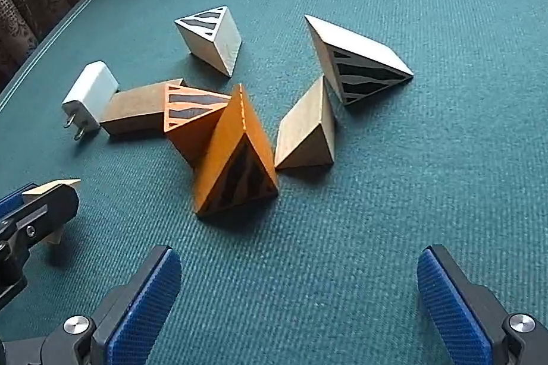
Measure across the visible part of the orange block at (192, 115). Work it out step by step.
Actual size ≈ 3.4 cm
Edges: (183, 157), (198, 89)
Size in the image = √((198 - 183)² + (157 - 89)²) = 70 px
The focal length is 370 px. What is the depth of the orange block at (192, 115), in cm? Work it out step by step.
Depth = focal length · actual size / size in the image = 370 · 3.4 / 70 = 18.0 cm
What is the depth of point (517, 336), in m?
0.065
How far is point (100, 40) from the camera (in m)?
0.342
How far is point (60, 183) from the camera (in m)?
0.158
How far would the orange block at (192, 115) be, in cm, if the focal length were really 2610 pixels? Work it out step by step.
Depth = focal length · actual size / size in the image = 2610 · 3.4 / 70 = 126.8 cm
